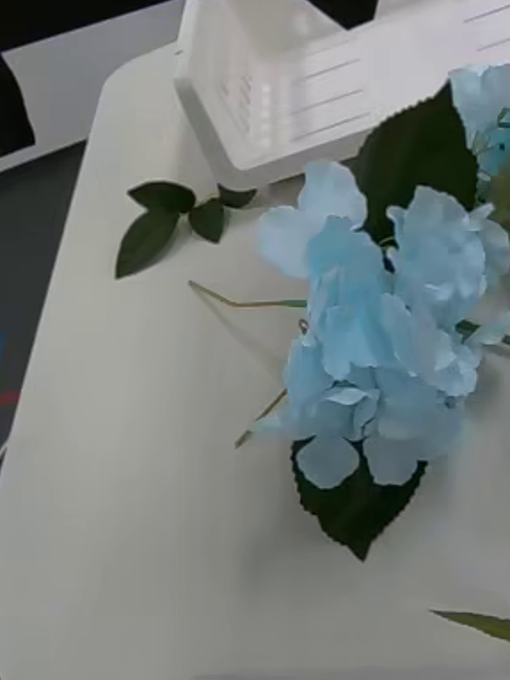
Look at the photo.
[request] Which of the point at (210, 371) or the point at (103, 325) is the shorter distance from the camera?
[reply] point at (210, 371)
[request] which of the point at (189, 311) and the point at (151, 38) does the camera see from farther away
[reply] point at (151, 38)
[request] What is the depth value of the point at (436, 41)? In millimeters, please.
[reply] 650
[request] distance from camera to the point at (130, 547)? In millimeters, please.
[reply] 411
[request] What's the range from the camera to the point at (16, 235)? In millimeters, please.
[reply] 2419
